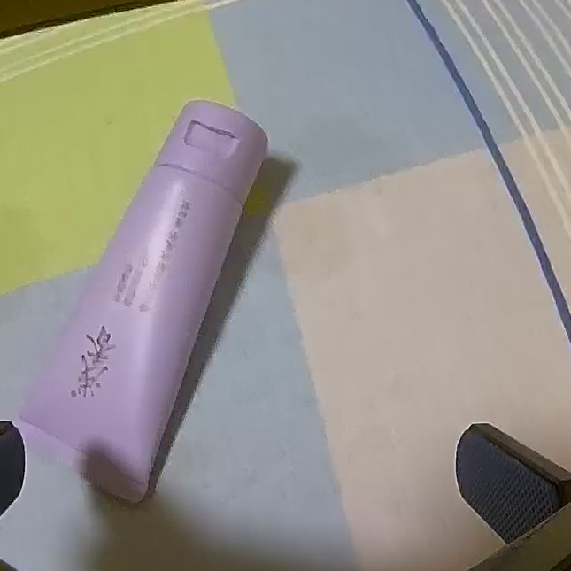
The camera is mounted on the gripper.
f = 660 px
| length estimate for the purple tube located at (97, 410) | 10.9 cm |
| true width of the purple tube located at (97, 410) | 3.4 cm |
